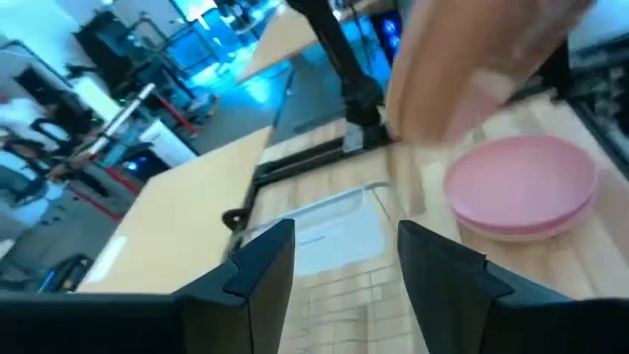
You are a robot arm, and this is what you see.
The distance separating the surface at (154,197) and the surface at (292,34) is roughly 4.8 feet.
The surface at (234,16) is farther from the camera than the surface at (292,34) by 5.7 feet.
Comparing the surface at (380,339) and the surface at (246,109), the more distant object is the surface at (246,109).
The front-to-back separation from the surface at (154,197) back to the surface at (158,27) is 9.1 feet.
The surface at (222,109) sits 13.1 feet from the camera.
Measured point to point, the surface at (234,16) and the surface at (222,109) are 3.8 feet apart.
